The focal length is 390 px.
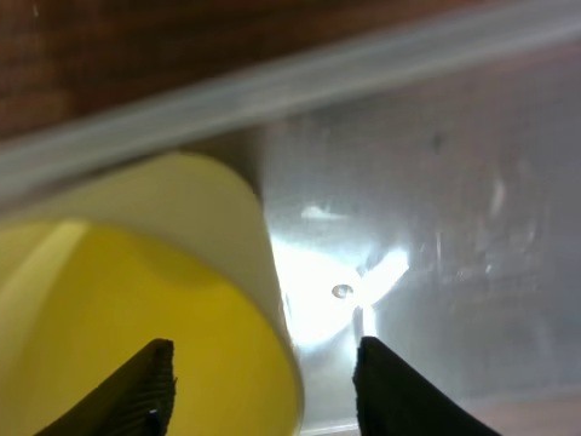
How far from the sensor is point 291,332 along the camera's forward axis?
0.177 metres

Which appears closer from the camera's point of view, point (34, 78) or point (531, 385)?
point (34, 78)

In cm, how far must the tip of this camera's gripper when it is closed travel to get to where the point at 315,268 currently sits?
7.3

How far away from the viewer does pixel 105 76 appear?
132mm

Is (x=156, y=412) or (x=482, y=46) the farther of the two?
(x=482, y=46)

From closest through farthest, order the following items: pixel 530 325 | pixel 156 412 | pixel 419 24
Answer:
pixel 156 412 < pixel 419 24 < pixel 530 325

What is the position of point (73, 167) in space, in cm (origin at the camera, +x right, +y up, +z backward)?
(-8.4, 2.0, -14.5)

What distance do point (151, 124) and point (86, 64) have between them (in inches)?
1.16

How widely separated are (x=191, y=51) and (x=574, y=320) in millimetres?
193

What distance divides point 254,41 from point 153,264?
0.090m

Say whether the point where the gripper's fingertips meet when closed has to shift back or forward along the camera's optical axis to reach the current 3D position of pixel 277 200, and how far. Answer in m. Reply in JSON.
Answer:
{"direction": "forward", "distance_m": 0.058}

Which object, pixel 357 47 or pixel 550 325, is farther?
pixel 550 325

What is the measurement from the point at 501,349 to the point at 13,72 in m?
0.230

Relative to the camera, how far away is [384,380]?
7.2 cm

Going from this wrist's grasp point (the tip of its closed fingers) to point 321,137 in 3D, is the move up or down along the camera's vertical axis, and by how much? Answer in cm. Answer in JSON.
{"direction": "up", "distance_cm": 6.3}

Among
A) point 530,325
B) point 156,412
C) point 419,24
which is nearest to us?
point 156,412

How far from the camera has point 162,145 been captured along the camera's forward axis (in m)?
0.142

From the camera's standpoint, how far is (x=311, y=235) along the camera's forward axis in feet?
0.520

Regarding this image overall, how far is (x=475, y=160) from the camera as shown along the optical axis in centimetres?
15.0

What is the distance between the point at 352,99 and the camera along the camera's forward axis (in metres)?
0.139

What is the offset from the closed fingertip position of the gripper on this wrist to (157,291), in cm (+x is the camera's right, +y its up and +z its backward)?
(-4.2, 0.5, -5.4)

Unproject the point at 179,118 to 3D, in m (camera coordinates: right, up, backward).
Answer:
(-0.040, 0.036, -0.138)

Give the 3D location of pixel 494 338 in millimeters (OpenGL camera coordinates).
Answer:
(91, -54, -183)

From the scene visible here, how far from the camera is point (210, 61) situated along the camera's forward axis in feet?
0.432

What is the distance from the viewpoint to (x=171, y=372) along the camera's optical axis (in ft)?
0.308

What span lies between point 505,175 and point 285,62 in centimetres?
9.2

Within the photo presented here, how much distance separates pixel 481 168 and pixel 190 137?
108 mm
